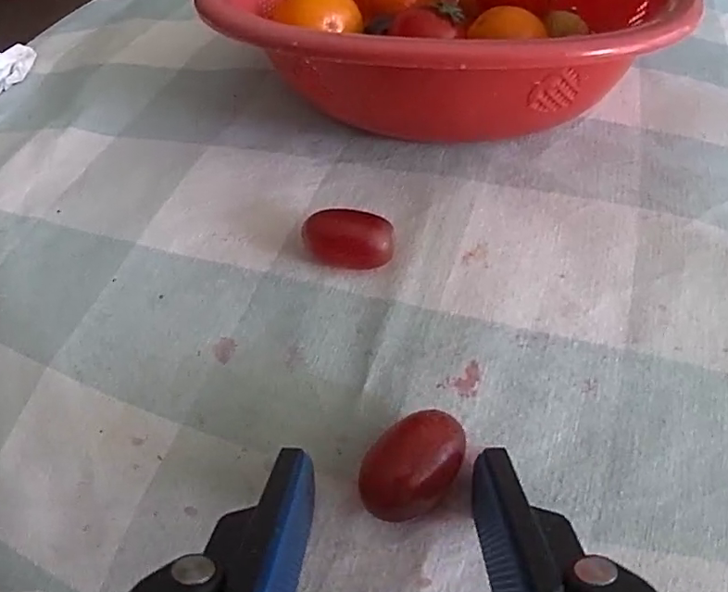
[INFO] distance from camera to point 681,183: 17.7 cm
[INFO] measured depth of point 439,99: 16.3 cm
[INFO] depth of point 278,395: 14.8 cm
